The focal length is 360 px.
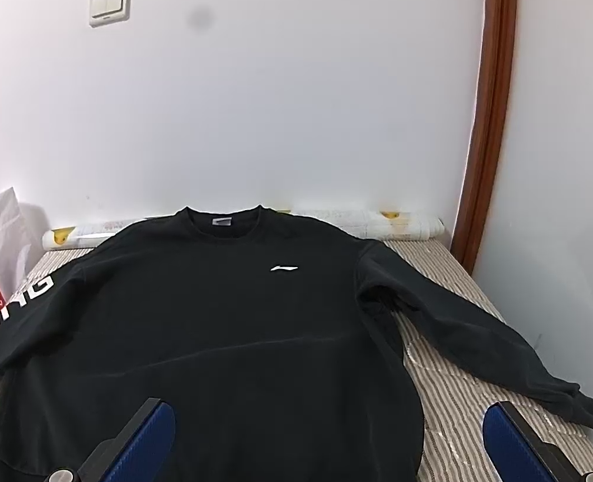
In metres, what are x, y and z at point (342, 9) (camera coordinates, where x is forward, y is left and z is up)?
(0.609, -0.077, 0.464)

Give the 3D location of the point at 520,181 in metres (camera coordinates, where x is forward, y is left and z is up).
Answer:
(0.633, -0.452, 0.139)

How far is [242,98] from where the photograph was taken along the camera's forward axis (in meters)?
0.675

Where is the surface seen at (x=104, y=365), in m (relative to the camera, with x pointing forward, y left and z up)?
(0.399, 0.252, -0.149)

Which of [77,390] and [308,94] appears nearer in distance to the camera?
[77,390]

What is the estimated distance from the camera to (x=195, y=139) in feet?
2.294

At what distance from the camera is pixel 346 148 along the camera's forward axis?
0.736m

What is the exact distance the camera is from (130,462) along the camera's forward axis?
2.93 inches

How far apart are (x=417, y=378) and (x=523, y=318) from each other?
1.248 ft

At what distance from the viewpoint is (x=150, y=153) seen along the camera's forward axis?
69.9 centimetres

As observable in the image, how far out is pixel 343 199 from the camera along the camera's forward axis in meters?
0.782

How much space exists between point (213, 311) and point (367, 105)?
0.499 m

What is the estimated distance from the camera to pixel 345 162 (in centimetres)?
74.9

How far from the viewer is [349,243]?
704 millimetres

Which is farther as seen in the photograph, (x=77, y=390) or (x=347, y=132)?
(x=347, y=132)

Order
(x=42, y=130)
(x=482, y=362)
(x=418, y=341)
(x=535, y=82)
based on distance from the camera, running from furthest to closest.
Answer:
(x=42, y=130), (x=535, y=82), (x=418, y=341), (x=482, y=362)

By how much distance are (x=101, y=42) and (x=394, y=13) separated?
58.6 cm

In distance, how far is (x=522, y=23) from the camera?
0.542m

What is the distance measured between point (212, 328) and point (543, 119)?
68.2 cm

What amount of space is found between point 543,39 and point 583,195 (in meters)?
0.321

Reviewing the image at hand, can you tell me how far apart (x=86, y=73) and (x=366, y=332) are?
733 mm

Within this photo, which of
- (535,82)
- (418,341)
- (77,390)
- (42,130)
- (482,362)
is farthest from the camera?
(42,130)
